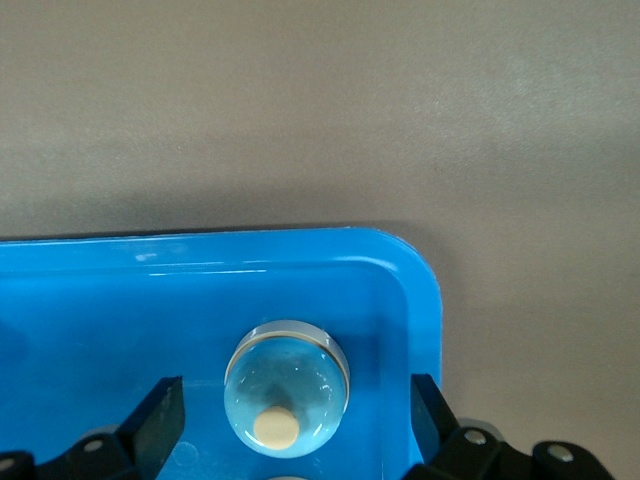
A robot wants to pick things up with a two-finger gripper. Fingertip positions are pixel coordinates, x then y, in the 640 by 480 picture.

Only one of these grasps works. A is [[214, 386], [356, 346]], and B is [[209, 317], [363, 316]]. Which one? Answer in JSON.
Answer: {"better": "A", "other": "slips"}

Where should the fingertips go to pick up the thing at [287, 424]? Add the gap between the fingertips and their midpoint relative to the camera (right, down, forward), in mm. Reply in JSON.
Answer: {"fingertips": [[206, 358], [372, 399]], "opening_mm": 85, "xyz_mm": [-16, 69, 192]}

